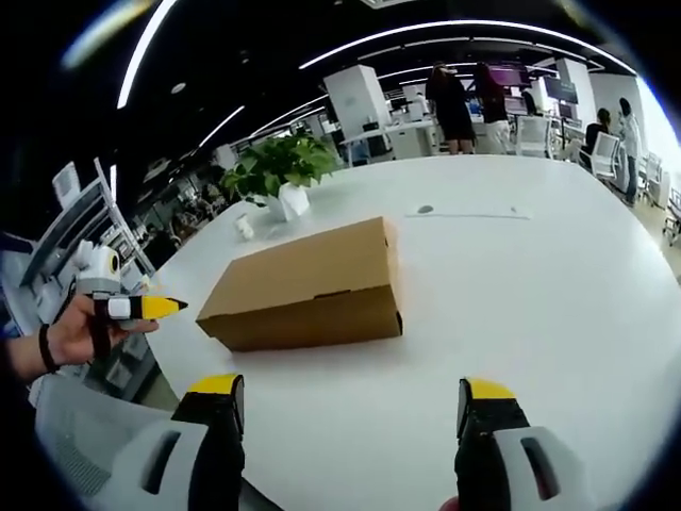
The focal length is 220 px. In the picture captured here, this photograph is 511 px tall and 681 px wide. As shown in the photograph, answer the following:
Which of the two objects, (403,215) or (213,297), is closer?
(213,297)

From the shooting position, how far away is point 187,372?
0.325 m

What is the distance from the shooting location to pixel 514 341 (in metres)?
0.200

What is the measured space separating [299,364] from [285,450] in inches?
4.75

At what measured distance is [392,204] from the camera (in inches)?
22.71

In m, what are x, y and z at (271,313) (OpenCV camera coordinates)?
(-0.091, 0.047, 0.253)

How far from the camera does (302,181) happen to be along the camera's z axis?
2.117 feet

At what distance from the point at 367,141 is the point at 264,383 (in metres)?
4.706

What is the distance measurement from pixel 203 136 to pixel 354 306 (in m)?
6.614

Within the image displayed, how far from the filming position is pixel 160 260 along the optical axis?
1.811 m

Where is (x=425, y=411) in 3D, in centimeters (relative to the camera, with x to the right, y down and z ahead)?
(7.6, 13.7, 18.5)

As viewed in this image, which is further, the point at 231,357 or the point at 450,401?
the point at 231,357

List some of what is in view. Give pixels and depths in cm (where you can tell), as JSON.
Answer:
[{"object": "table", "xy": [554, 287]}, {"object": "shoe box", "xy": [310, 287], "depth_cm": 24.9}, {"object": "plant", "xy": [279, 168], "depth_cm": 61.0}]

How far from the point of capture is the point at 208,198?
4.519 metres

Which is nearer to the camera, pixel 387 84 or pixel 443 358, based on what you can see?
pixel 443 358

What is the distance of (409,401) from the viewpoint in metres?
0.200

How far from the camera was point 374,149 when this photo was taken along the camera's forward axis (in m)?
4.089

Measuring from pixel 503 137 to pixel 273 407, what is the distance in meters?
2.986
